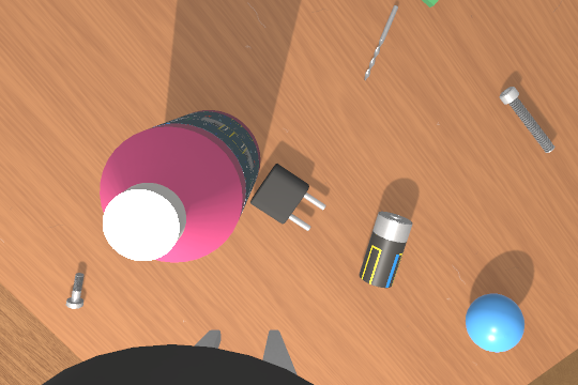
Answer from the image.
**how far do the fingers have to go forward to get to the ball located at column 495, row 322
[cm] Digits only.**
18.3

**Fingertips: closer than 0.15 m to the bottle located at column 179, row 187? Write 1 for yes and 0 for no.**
1

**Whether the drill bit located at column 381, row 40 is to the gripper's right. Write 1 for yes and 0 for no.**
1

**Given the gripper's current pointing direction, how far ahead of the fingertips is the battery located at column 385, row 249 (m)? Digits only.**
0.197

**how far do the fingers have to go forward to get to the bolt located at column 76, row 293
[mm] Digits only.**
194

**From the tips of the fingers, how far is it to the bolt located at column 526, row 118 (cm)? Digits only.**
28.4

